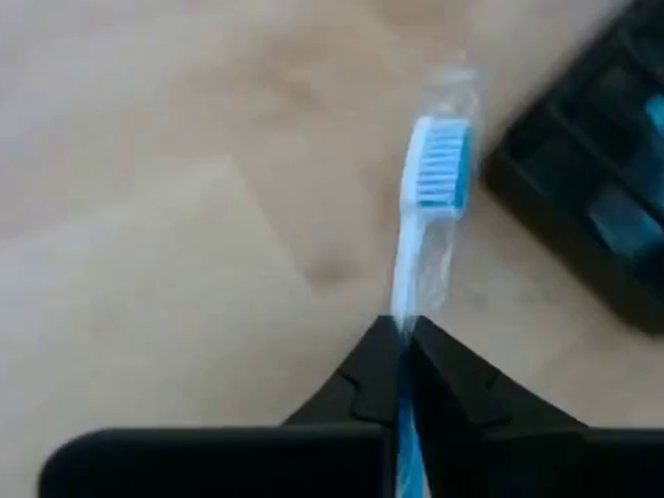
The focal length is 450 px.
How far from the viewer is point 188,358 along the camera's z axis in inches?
4.09

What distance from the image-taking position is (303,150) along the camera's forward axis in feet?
0.396

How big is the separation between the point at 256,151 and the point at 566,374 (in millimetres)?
101

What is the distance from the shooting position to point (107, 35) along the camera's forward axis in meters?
0.122

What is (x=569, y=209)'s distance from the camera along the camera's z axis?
113 millimetres

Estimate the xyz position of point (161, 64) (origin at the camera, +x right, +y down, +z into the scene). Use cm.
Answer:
(-4.5, -4.9, 12.2)

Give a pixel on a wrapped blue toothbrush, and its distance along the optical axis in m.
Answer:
(428, 208), 0.113 m

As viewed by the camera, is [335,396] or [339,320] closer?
[335,396]

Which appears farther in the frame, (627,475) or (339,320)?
(339,320)

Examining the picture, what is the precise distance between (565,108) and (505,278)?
0.047 meters

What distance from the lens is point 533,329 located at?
116mm

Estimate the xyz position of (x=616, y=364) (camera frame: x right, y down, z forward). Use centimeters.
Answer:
(7.8, 3.2, 11.7)

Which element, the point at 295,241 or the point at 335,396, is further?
the point at 295,241

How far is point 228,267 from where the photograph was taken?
0.110 metres

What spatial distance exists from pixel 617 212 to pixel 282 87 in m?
0.096

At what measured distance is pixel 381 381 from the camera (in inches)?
2.80

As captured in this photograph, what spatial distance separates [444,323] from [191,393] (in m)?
0.063

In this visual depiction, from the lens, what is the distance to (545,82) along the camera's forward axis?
0.450 feet
